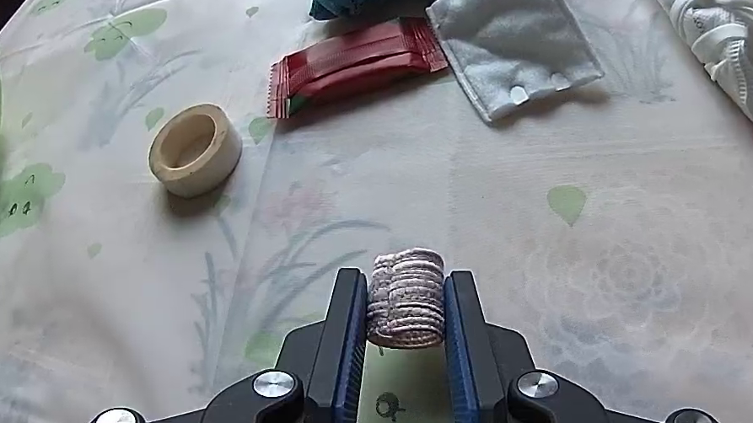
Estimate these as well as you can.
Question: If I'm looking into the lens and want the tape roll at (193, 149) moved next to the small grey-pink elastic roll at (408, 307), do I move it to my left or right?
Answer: Left.

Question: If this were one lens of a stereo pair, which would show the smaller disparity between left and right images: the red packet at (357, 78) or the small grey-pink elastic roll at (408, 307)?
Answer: The red packet.

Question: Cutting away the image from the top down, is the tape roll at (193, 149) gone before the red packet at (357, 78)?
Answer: No.

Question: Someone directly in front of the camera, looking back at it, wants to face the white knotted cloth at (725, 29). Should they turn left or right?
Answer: Left.

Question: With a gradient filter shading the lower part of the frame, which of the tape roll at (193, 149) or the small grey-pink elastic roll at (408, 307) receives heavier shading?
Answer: The small grey-pink elastic roll.

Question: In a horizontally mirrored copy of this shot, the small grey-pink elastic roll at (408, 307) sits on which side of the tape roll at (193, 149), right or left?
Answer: Left.

